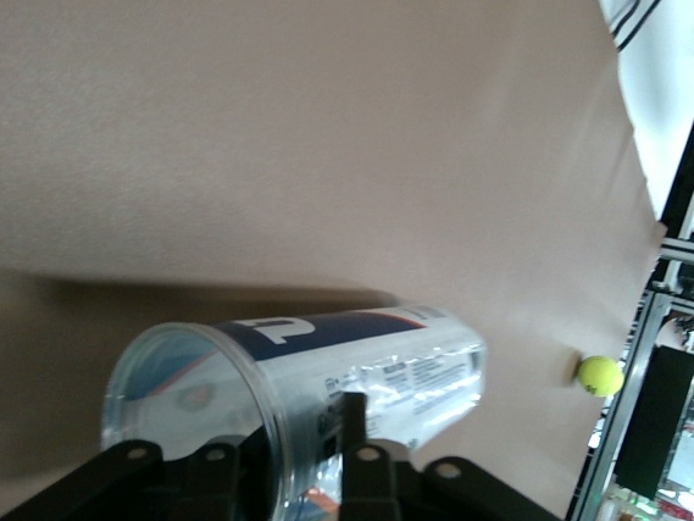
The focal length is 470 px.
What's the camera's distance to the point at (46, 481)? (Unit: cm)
From the lens, the point at (46, 481) is about 17.5 cm away.
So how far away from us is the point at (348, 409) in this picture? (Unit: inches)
Relative to the camera, the point at (348, 409) sits at a depth of 5.8 in.
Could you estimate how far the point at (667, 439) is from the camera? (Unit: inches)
In this image, the depth of the point at (667, 439) is roughly 57.8 in.
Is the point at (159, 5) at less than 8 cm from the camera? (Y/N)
N
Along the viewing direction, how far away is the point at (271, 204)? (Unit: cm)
The camera is separated from the point at (271, 204) by 22.2 cm.
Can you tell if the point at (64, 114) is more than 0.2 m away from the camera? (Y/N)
N
